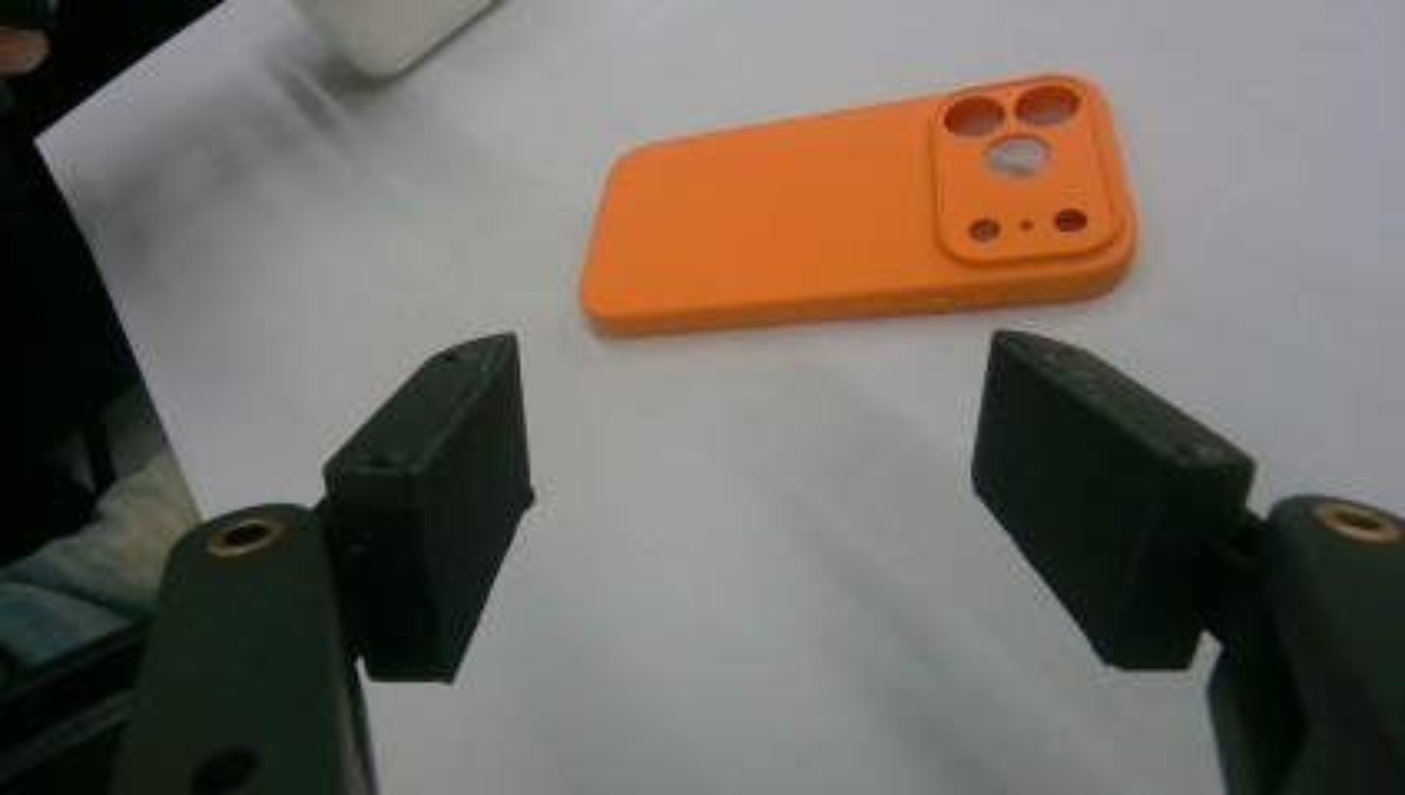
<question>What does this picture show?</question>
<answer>It shows an open dark gripper facing an orange phone case on a white surface.</answer>
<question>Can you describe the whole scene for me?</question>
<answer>An orange phone case with camera cutouts lies face down on a white surface, with two dark gripper jaws open in front of it. Part of a pale, rounded object shows at the top edge. On the left, beyond the edge of the surface, it is mostly dark, with some faded blue and tan fabric visible lower down.</answer>
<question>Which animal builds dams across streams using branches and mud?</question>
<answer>The beaver.</answer>
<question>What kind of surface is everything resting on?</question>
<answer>It is a smooth, white tabletop or covering.</answer>
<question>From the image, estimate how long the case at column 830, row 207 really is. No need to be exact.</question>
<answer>about 15 cm</answer>
